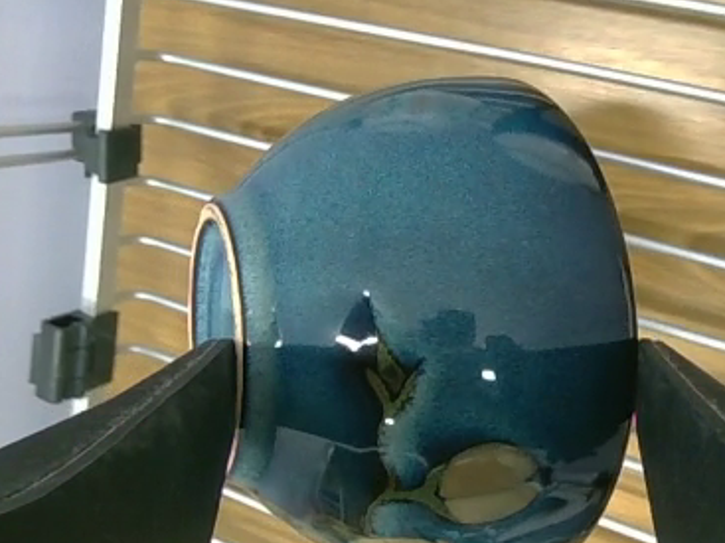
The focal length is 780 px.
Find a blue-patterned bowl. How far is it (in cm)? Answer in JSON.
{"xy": [413, 267], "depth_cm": 13.2}
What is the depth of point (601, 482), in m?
0.143
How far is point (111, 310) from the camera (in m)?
0.296
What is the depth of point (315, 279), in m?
0.134
